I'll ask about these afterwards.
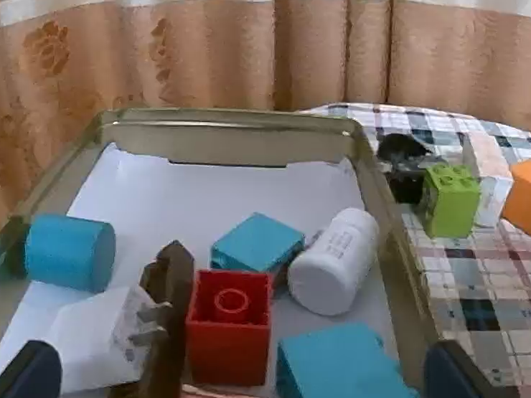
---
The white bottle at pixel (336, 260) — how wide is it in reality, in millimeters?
34
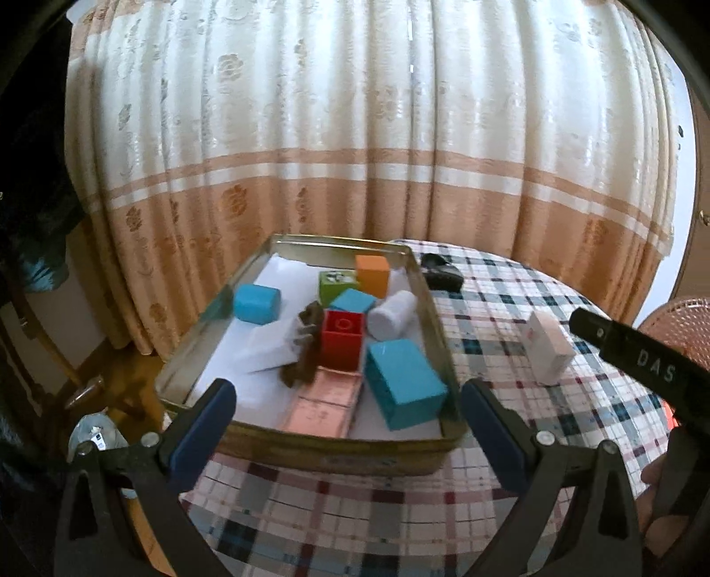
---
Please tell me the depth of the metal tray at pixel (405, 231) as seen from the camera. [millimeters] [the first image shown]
200
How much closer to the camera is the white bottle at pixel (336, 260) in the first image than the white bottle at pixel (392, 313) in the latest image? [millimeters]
45
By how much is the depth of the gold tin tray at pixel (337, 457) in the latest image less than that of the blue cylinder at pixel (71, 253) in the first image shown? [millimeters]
70
